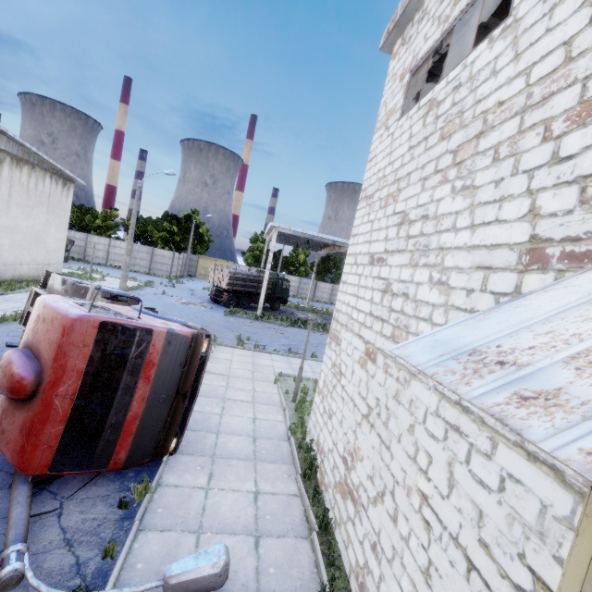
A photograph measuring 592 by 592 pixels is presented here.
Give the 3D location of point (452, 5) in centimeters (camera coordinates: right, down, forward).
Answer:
(274, -508, 517)

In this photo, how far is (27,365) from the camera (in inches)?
199

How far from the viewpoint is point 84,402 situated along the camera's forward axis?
6391mm

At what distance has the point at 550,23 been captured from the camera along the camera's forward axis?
3096mm

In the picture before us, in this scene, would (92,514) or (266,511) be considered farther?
(266,511)

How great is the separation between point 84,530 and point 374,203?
27.0 ft

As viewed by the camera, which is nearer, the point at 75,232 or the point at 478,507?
the point at 478,507

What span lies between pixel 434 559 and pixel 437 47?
26.1 ft

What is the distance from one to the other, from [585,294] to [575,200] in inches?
56.7

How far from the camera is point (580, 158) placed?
253cm

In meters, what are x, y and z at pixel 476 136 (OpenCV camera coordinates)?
(2.37, -2.09, 3.88)

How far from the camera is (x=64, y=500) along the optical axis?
516cm

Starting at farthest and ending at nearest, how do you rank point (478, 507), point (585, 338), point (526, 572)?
point (478, 507), point (526, 572), point (585, 338)

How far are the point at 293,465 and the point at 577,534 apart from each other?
6258 millimetres

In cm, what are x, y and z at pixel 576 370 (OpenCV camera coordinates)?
(103, 27, 109)

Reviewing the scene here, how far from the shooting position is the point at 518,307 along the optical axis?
1.73m

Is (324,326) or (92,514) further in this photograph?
(324,326)

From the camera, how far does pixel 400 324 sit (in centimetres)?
483

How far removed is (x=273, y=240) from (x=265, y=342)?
10.5 m

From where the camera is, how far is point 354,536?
194 inches

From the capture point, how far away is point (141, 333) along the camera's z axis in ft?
18.9

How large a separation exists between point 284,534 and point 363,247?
605 centimetres

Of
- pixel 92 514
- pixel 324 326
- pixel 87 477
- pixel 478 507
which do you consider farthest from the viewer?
pixel 324 326
